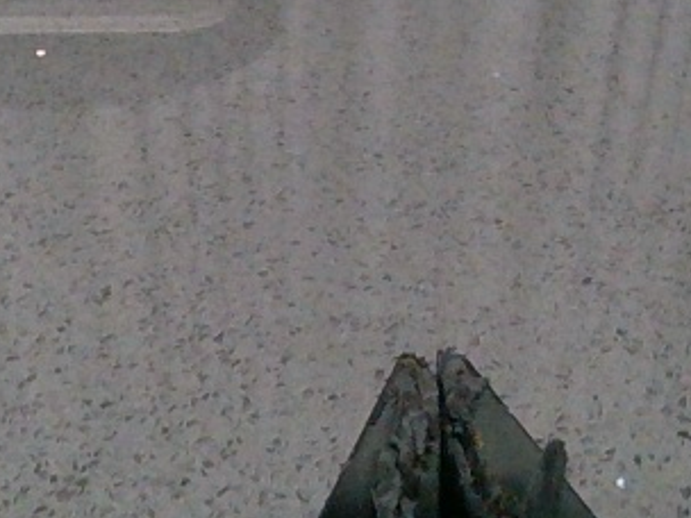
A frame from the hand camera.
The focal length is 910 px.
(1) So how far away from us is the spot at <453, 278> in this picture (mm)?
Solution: That's 242 millimetres.
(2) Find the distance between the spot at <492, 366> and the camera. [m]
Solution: Depth: 0.21 metres.
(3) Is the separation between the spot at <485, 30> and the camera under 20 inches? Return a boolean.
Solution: true
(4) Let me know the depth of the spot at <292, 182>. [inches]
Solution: 11 inches, roughly.
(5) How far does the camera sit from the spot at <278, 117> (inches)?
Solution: It's roughly 13 inches from the lens.
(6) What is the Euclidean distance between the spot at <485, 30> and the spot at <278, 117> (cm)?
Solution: That's roughly 12 centimetres.
